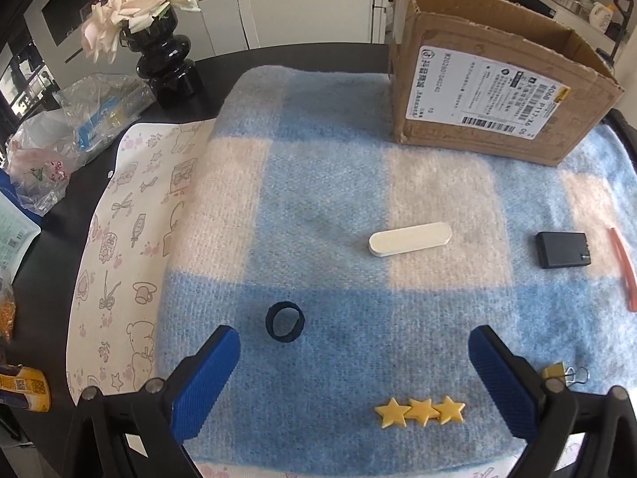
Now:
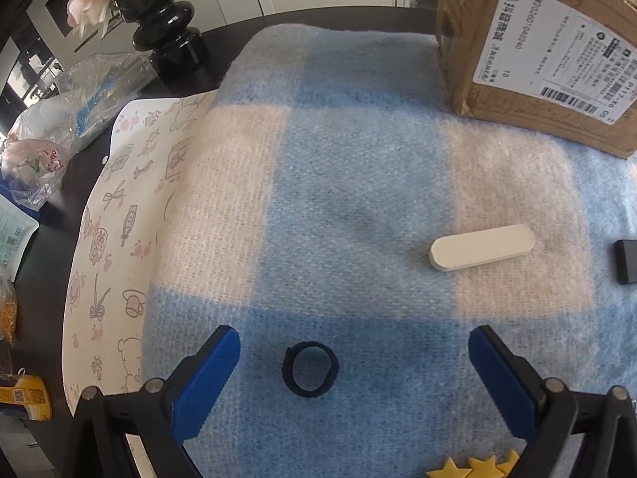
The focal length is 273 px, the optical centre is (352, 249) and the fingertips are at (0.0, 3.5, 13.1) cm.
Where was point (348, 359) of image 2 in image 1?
[311, 316]
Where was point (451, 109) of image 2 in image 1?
[393, 139]
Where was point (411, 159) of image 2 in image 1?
[359, 179]
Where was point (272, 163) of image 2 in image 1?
[259, 183]
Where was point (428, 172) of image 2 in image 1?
[371, 187]
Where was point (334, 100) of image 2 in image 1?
[304, 135]
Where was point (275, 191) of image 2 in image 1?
[261, 203]
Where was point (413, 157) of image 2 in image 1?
[360, 177]
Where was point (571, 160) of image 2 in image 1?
[494, 172]
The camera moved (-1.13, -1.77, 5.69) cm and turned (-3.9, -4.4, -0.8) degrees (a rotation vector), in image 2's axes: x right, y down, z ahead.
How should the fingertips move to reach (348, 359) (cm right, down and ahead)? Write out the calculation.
Match in image 1: (311, 316)
Lens distortion: small
With the camera's turn undone = (311, 316) rotated by (3.9, 4.4, 0.8) degrees = (332, 296)
Disparity in y = 296 - 359 = -63 px
Pixels from centre = 296 - 249 = 47 px
Depth = (focal length · move down - pixels from centre · move ahead) / disparity = (273 · (-1.77) - 47 · 5.69) / (-63) = (-483.21 - 267.43) / (-63) = -750.64 / (-63) = 11.9 cm
Right of the camera ≈ -0.2 cm
Down from the camera ≈ 5.1 cm
From the fingertips = (right, down, depth) - fingertips = (-0.2, 5.1, 11.9) - (0.0, 3.5, 13.1) = (-0.2, 1.6, -1.2) cm
Would the fingertips close on that exact spot? maybe
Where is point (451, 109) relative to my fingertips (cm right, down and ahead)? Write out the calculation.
Match in image 1: (393, 139)
Lens distortion: too large to triangulate
Depth by eye ≈ 15.5 cm
Right of the camera ≈ 6.5 cm
Down from the camera ≈ -9.3 cm
From the fingertips = (right, down, depth) - fingertips = (6.5, -9.3, 15.5) - (0.0, 3.5, 13.1) = (6.5, -12.8, 2.4) cm
Would the fingertips close on that exact spot? no
